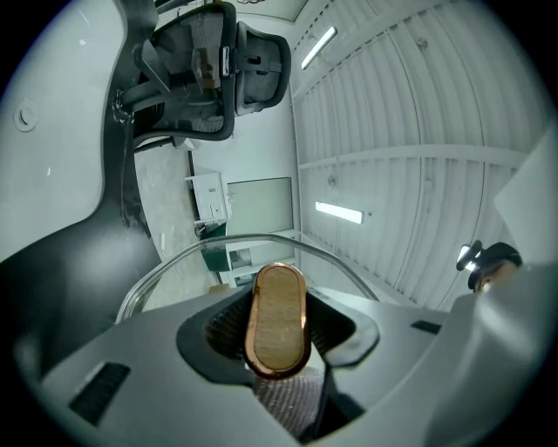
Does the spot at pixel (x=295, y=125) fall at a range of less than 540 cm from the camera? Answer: yes
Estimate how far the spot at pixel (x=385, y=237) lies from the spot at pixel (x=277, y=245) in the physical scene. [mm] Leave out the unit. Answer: 3020
